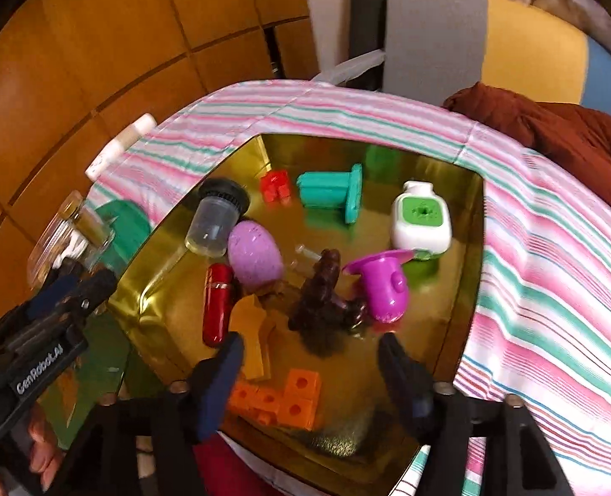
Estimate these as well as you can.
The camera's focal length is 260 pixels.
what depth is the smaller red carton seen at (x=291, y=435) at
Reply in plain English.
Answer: I'd need a view that shows the smaller red carton, and this one doesn't.
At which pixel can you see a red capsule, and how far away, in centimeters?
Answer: (x=218, y=304), 20 cm
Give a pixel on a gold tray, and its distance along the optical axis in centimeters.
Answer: (x=438, y=335), 17 cm
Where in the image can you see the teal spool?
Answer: (x=333, y=192)
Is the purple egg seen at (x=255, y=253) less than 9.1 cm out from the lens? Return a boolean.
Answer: false
